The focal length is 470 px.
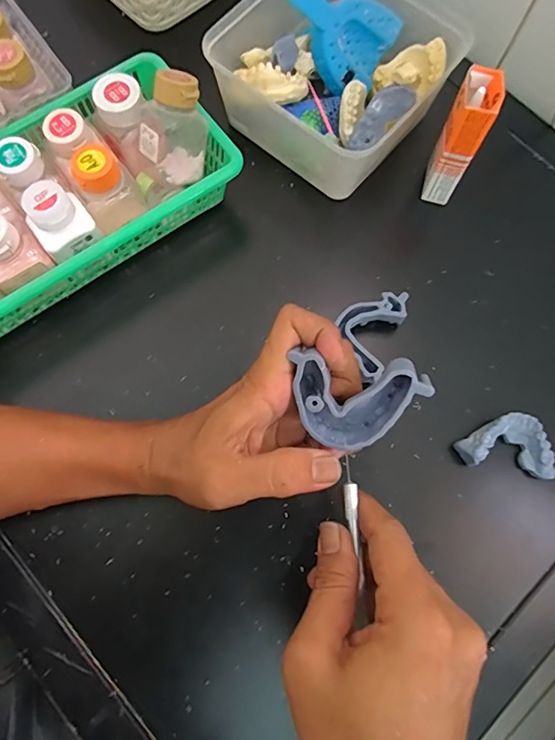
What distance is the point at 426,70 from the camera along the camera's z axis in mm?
385

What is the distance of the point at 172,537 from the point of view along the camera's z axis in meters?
0.328

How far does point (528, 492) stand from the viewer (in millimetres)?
347

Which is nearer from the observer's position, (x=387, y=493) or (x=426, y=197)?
(x=387, y=493)

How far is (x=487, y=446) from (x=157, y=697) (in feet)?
0.913

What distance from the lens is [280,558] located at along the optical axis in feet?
1.072

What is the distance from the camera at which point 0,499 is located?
286 millimetres

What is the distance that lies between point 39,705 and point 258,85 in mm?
579

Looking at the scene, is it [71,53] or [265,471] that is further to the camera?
[71,53]

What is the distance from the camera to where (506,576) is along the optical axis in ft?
1.085

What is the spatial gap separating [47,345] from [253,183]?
221mm

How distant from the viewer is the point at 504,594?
0.326 m

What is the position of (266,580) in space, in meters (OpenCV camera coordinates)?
(-0.008, 0.146, 0.323)

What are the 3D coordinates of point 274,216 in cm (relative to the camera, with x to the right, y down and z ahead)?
(-0.2, -13.5, 41.1)

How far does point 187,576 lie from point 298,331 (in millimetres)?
189

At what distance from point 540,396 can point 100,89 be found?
0.405 metres

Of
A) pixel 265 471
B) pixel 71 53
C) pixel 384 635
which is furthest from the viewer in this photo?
pixel 71 53

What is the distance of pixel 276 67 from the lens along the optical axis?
0.370 m

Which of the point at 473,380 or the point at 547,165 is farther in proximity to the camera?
the point at 547,165

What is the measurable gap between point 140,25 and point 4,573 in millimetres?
493

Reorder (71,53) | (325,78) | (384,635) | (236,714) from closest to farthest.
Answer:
(384,635) → (236,714) → (325,78) → (71,53)

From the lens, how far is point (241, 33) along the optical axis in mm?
380

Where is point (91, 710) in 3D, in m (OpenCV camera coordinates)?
(-0.118, 0.217, 0.297)
